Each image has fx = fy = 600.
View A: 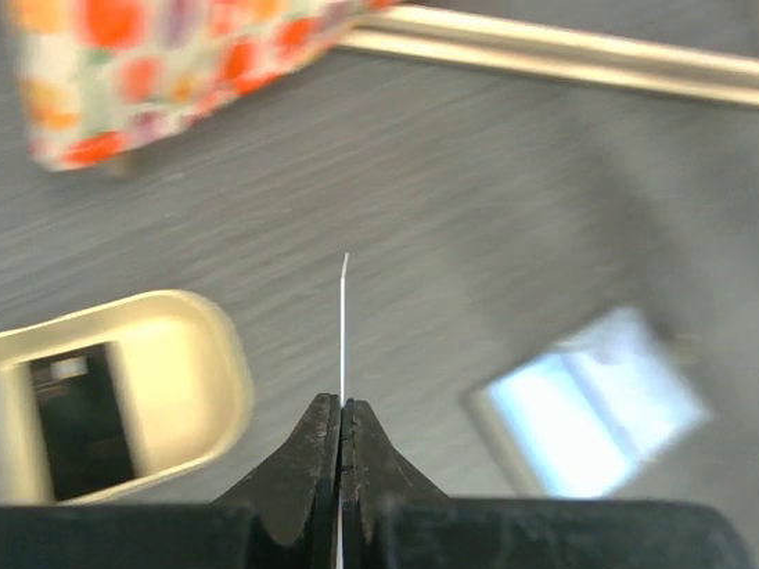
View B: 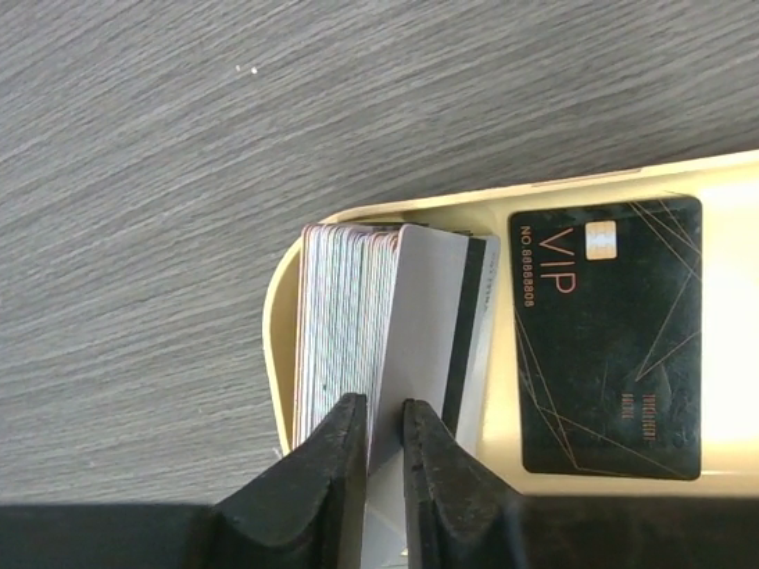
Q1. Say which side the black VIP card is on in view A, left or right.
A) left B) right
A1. A

